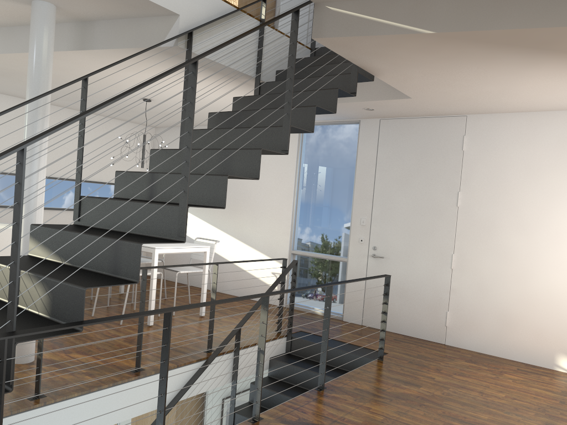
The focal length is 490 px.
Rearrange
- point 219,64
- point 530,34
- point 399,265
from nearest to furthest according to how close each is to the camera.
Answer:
point 530,34 < point 219,64 < point 399,265

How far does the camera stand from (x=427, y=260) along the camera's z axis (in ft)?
15.8

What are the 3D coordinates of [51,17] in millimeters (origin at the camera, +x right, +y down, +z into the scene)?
(-1533, -1369, 3239)

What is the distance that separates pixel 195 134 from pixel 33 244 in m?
1.23

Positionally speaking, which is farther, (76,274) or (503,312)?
(503,312)

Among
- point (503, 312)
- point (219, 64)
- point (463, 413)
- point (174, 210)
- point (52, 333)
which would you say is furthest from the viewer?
point (503, 312)

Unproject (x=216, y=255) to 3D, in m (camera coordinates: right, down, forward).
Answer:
(-0.88, 0.41, 6.50)

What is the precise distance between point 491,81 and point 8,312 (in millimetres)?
3282

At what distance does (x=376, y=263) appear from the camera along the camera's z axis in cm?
514

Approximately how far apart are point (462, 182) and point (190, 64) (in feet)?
10.6

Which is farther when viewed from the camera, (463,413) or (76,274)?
(463,413)

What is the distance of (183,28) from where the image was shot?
3.28m

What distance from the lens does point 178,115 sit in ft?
19.7

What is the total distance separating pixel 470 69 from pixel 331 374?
8.43 ft

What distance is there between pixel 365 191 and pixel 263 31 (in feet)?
6.78

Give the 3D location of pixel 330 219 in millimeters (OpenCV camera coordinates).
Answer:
(537, -67, 5564)

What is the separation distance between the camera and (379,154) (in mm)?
5143

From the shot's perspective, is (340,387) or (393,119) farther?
(393,119)

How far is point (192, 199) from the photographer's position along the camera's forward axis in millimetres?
2568

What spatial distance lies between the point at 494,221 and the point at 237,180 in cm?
315

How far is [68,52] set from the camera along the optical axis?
143 inches

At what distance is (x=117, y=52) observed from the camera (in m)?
3.51

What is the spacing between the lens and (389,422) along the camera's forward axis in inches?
112
